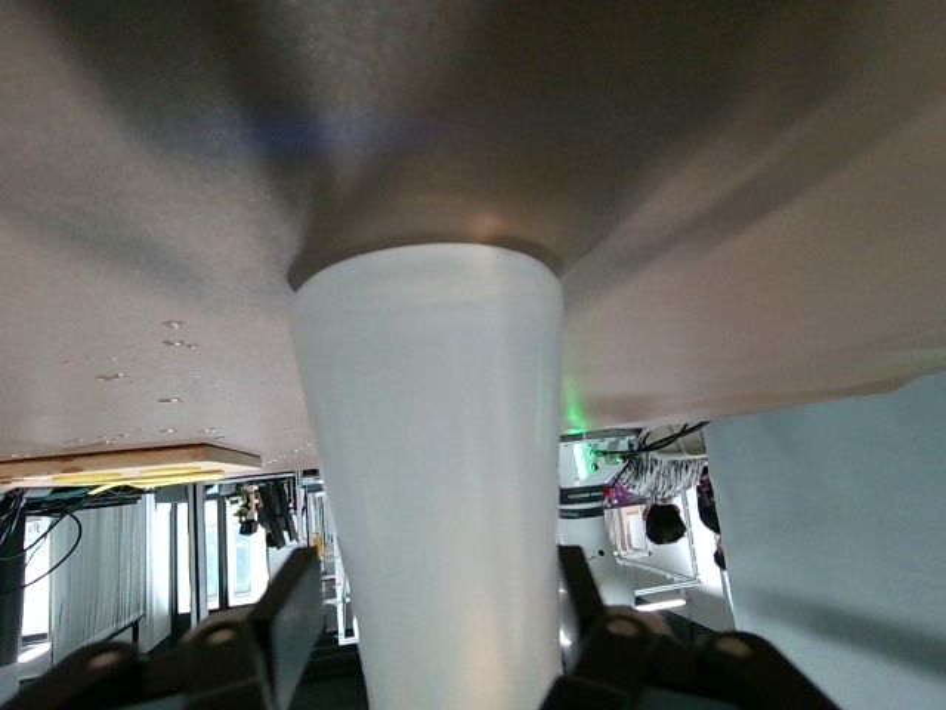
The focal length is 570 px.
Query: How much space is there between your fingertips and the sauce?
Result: 5.8 cm.
